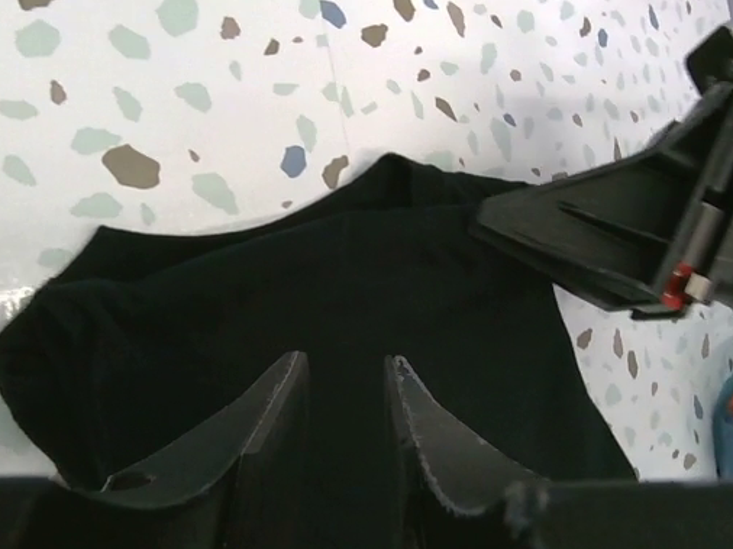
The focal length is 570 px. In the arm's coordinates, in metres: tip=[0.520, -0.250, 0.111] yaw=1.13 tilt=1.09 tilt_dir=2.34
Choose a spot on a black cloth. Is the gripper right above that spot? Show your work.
Black cloth: pixel (155, 328)
Going straight down, the gripper lands at: (224, 360)
Gap right in the image ≈ -0.027 m
Gap up in the image ≈ 0.011 m
Image right, in the arm's axes = (cos(yaw), sin(yaw)) = (cos(1.13), sin(1.13)) = (0.427, 0.904)
Image up, in the arm's axes = (-sin(yaw), cos(yaw)) = (-0.904, 0.427)
Move = gap right * image right + gap up * image up = -0.027 * (0.427, 0.904) + 0.011 * (-0.904, 0.427) = (-0.021, -0.020) m
Target = tip + move = (0.520, -0.250) + (-0.021, -0.020) = (0.499, -0.270) m
Length of the move = sqrt((-0.021)^2 + (-0.020)^2) = 0.029 m
Lined up (within 0.02 m)? 0.029 >= 0.02, so no
